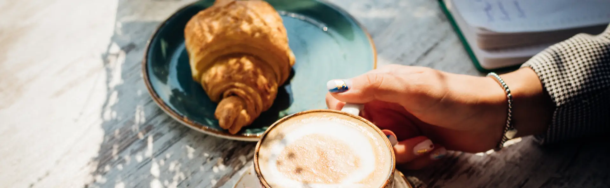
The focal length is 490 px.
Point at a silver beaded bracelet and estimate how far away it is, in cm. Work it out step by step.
Pixel: (509, 125)
Edges: (497, 74), (503, 146)
Apparent size = √((503 - 497)² + (146 - 74)²) = 72 px
Real size ≈ 5.6 cm
Depth = focal length × real size / apparent size = 490 × 5.6 / 72 = 38.1 cm
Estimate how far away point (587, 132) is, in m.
0.377
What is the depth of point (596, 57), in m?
0.368
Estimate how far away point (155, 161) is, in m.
0.383
